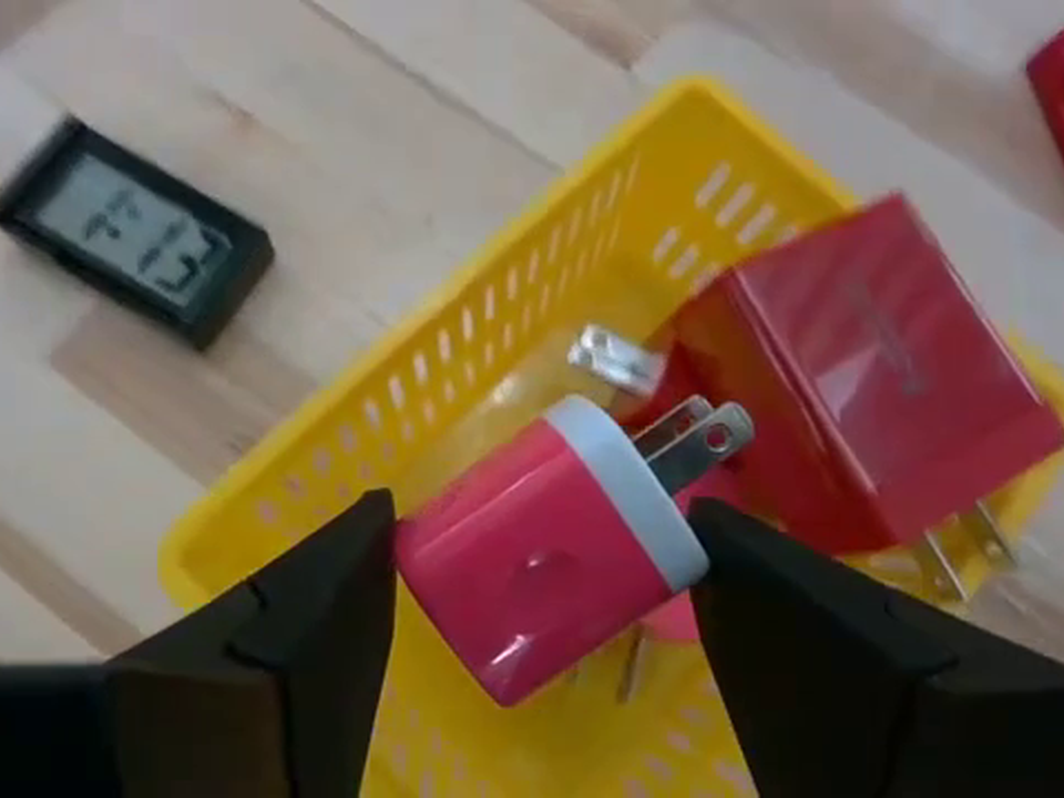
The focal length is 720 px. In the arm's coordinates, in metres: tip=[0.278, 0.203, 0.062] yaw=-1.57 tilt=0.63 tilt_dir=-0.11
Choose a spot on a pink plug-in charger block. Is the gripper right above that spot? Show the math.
Pink plug-in charger block: pixel (533, 557)
Spot straight below the gripper: (548, 525)
Error right in the image: about -0.004 m
Error up in the image: about -0.006 m
Image right, in the arm's axes = (cos(yaw), sin(yaw)) = (cos(-1.57), sin(-1.57)) = (0.001, -1.000)
Image up, in the arm's axes = (-sin(yaw), cos(yaw)) = (1.000, 0.001)
Move = error right * image right + error up * image up = -0.004 * (0.001, -1.000) + (-0.006) * (1.000, 0.001) = (-0.006, 0.004) m
New position = tip + move = (0.278, 0.203) + (-0.006, 0.004) = (0.272, 0.207) m
Length of the move = sqrt((-0.006)^2 + 0.004^2) = 0.007 m
Lined up (within 0.02 m)? 0.007 < 0.02, so yes
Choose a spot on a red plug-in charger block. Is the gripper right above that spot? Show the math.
Red plug-in charger block: pixel (865, 377)
Spot straight below the gripper: (548, 525)
Error right in the image: about 0.057 m
Error up in the image: about 0.026 m
Image right, in the arm's axes = (cos(yaw), sin(yaw)) = (cos(-1.57), sin(-1.57)) = (0.001, -1.000)
Image up, in the arm's axes = (-sin(yaw), cos(yaw)) = (1.000, 0.001)
Move = error right * image right + error up * image up = 0.057 * (0.001, -1.000) + 0.026 * (1.000, 0.001) = (0.026, -0.057) m
New position = tip + move = (0.278, 0.203) + (0.026, -0.057) = (0.304, 0.146) m
Length of the move = sqrt(0.026^2 + (-0.057)^2) = 0.063 m
Lined up (within 0.02 m)? 0.063 >= 0.02, so no
